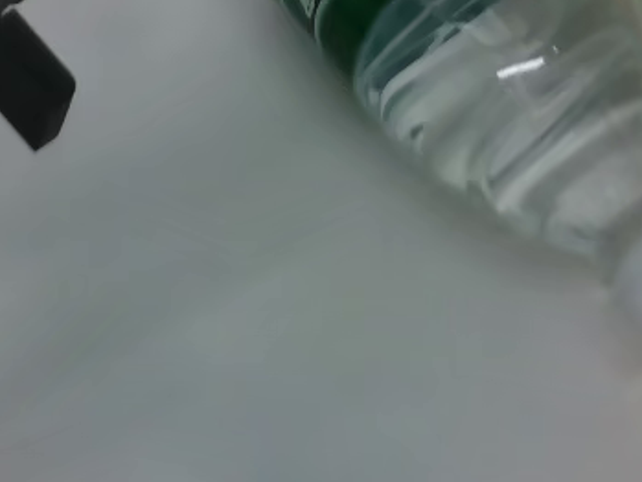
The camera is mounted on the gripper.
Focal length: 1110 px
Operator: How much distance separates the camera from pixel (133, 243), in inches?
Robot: 12.0 in
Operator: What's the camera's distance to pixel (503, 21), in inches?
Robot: 9.9 in
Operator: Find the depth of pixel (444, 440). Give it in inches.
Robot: 10.8 in
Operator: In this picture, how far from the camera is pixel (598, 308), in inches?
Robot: 11.2 in
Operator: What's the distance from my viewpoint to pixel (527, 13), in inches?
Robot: 9.8 in
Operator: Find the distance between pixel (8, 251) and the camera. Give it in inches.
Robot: 12.1 in
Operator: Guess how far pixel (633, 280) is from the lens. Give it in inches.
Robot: 9.8 in
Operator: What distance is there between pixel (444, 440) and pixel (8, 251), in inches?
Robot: 5.2 in
